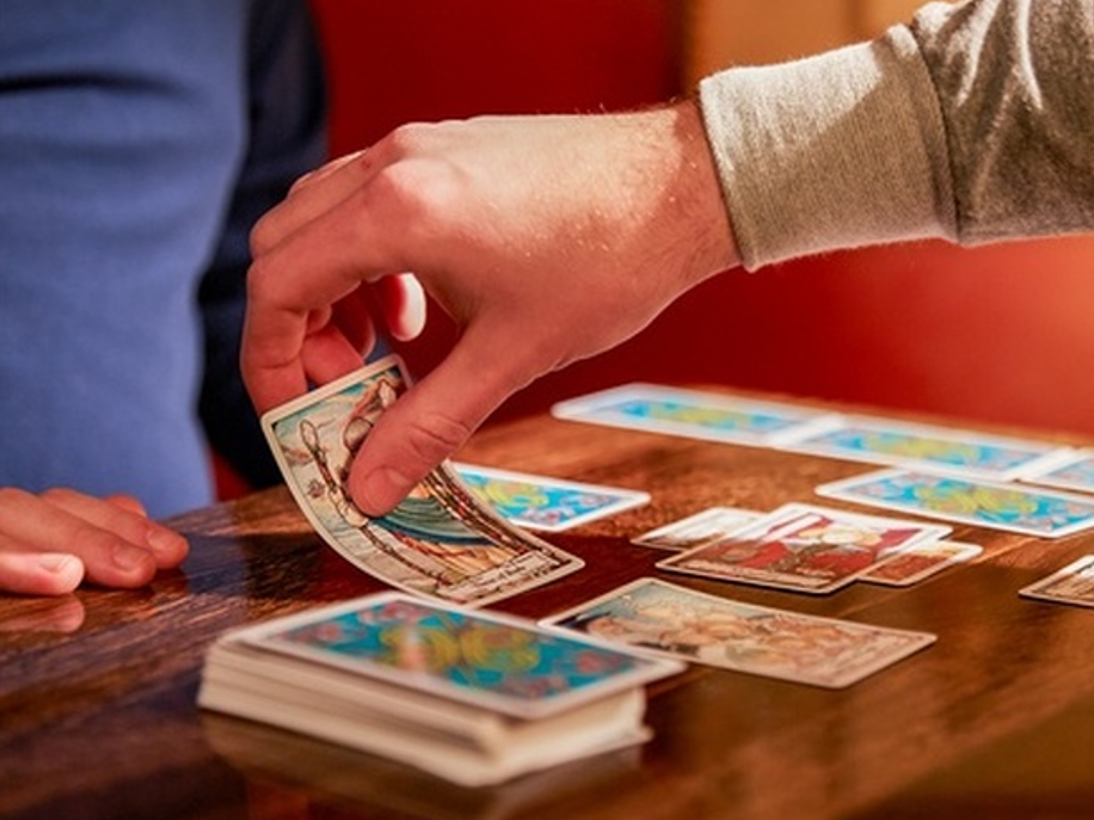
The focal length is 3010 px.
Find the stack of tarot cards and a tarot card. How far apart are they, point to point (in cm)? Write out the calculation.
Stack of tarot cards: at (437, 685), depth ≈ 87.4 cm
Tarot card: at (460, 654), depth ≈ 90.4 cm
Difference in the image plane ≈ 0.7 cm
Depth difference = 90.4 − 87.4 = 3.0 cm
Total distance = √(difference in the image plane² + depth difference²) = √(0.7² + 3.0²) = 3.1 cm
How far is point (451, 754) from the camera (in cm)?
86.9
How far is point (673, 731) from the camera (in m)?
0.91
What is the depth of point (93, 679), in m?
0.96
